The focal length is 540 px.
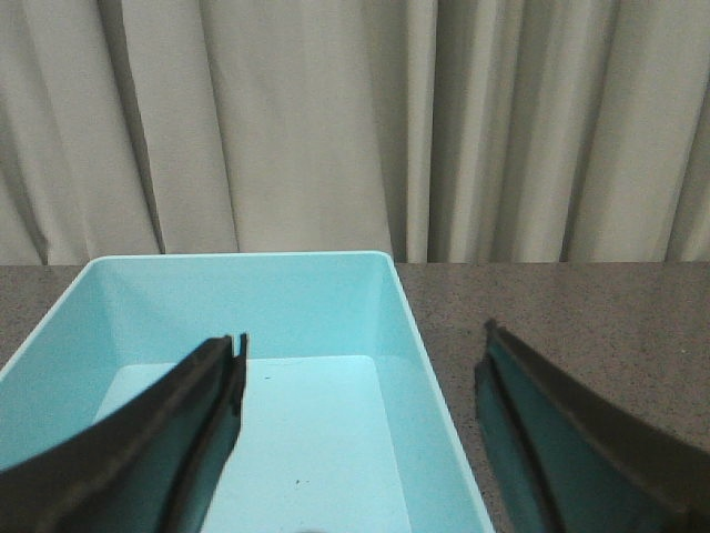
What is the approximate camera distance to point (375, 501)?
13.43 inches

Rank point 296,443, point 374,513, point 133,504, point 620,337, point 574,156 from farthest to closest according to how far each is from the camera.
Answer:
point 574,156, point 620,337, point 296,443, point 374,513, point 133,504

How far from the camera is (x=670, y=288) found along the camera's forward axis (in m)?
0.63

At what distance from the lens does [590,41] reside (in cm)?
58.5

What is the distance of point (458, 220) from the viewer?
0.67m

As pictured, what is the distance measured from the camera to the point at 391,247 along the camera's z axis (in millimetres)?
673

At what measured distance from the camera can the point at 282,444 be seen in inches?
15.09

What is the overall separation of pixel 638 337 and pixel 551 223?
0.18m

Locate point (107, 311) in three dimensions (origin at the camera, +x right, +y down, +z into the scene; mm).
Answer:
(-197, 55, 435)

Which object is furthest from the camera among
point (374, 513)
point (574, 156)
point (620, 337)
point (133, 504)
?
point (574, 156)

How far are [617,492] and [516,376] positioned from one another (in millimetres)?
30

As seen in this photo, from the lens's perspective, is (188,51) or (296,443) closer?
(296,443)

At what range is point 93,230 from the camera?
1.981ft

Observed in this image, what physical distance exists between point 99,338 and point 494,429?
388 millimetres

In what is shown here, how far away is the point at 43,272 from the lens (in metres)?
0.62

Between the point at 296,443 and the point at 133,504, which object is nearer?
the point at 133,504

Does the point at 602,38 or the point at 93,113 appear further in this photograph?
the point at 602,38

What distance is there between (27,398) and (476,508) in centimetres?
25.7

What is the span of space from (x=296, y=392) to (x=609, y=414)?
378 millimetres

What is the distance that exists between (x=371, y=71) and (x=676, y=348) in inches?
16.09

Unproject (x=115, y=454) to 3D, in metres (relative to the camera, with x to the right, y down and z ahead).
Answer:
(-0.031, 0.027, 0.070)

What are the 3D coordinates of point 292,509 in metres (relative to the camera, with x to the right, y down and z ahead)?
(-0.039, 0.164, 0.336)

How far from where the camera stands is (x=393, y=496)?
34.5 cm
